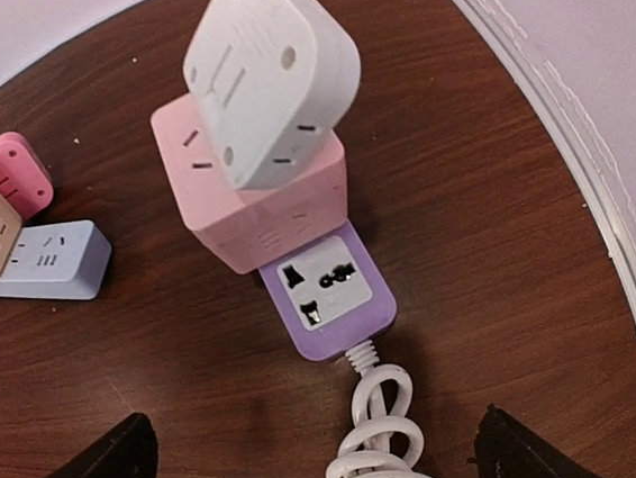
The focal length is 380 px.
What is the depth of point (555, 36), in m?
0.23
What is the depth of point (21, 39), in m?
0.31
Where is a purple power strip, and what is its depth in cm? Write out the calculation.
Location: (334, 300)
Edge pixels: (304, 247), (357, 344)
Apparent span = sqrt((357 - 304)^2 + (344 - 247)^2) = 111 px
True span: about 5.0 cm
Distance = focal length * true span / apparent span = 380 * 5.0 / 111 = 17.1 cm
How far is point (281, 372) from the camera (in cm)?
19.0
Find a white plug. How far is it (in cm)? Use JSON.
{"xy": [272, 65], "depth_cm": 8.9}
